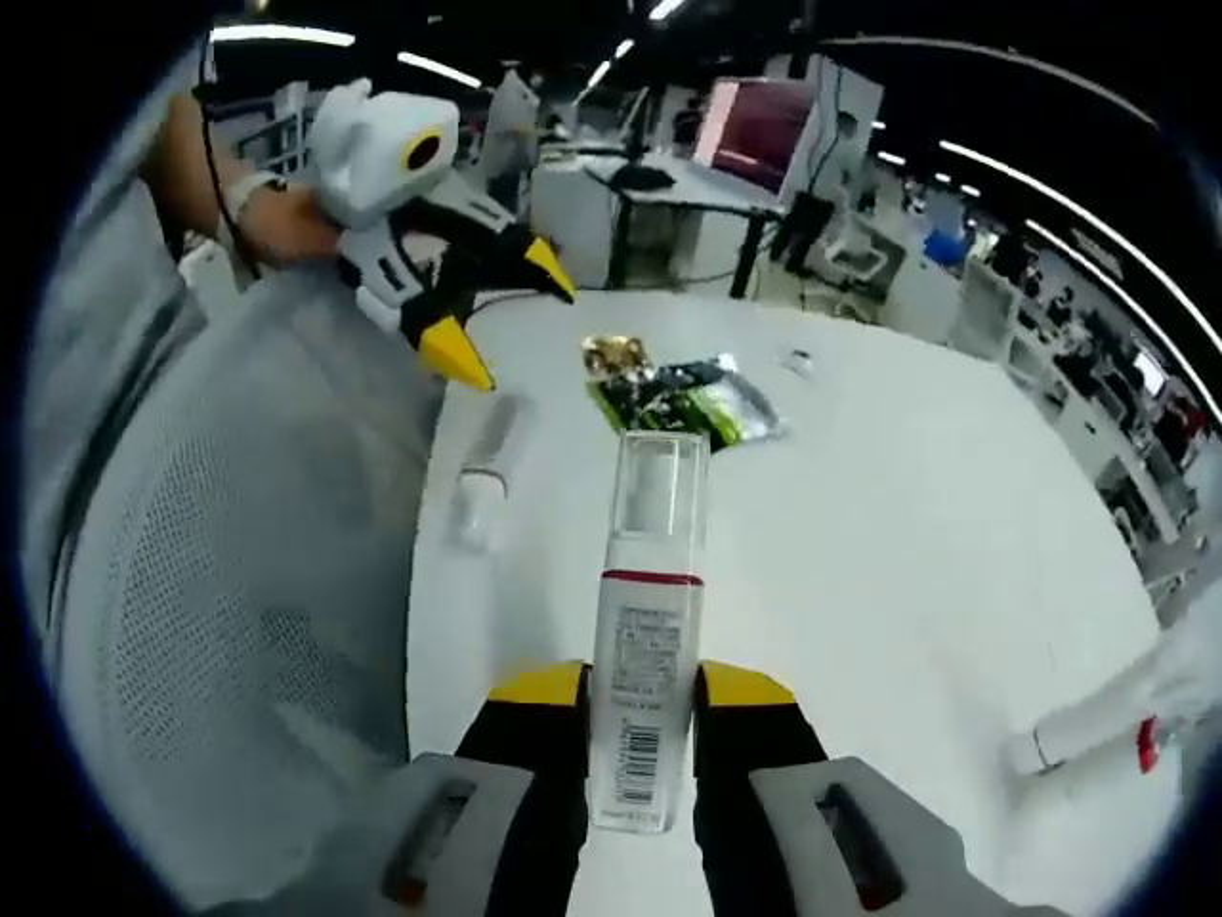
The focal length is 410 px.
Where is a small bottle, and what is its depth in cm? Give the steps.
Position in the image: (646, 644)
Endpoints: (598, 626), (697, 637)
Apparent size = √((697 - 598)² + (637 - 626)²) = 100 px
Actual size ≈ 2.6 cm
Distance = focal length × actual size / apparent size = 410 × 2.6 / 100 = 10.7 cm
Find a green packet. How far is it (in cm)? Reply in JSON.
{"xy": [701, 396], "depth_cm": 34.7}
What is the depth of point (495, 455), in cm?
23.7
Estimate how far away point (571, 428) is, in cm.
30.1
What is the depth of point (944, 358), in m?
0.592
